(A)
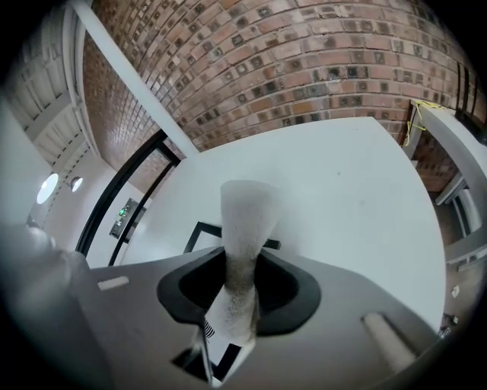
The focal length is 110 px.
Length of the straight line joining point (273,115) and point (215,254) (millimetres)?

650 mm

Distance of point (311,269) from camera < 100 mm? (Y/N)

Y

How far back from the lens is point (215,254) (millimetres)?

83 mm

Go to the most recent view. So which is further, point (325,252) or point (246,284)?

point (325,252)

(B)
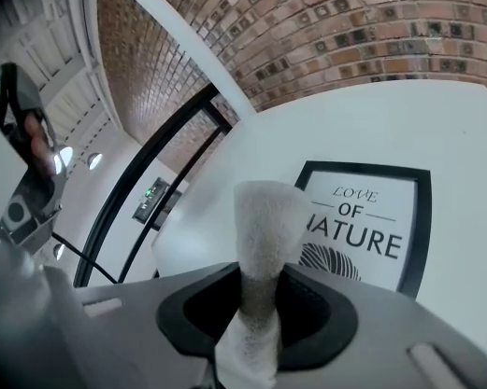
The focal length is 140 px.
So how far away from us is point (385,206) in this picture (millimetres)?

103 mm

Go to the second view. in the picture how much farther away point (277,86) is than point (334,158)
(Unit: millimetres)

420 mm

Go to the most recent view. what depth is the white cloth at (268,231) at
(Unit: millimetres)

90 mm

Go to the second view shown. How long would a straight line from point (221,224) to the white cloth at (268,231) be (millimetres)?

186 mm

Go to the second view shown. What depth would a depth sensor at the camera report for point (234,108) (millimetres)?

652 mm

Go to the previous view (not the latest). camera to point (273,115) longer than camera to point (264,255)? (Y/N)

Y

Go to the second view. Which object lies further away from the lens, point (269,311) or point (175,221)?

point (175,221)

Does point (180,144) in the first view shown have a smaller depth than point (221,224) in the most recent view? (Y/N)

N

